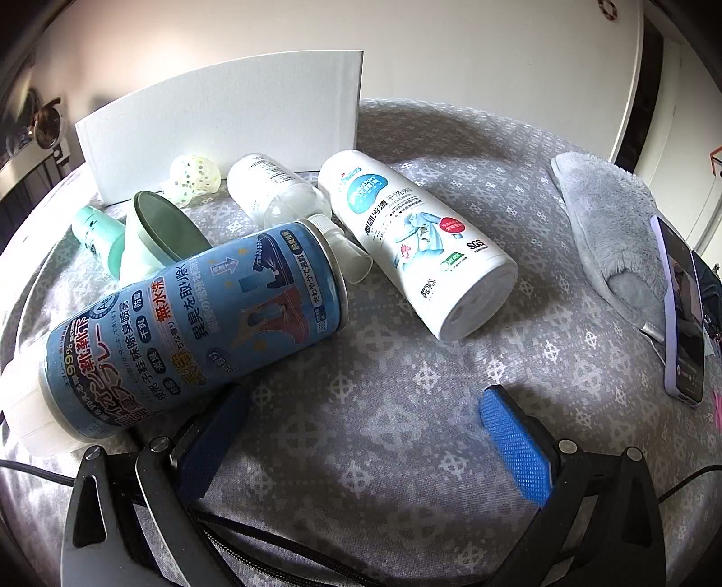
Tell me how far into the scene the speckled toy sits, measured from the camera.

About 0.174 meters from the camera.

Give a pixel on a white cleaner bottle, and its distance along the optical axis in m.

(415,239), 0.105 meters

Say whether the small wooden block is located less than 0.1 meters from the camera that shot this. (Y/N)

There isn't a small wooden block in this view.

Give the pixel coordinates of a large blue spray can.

(194,325)

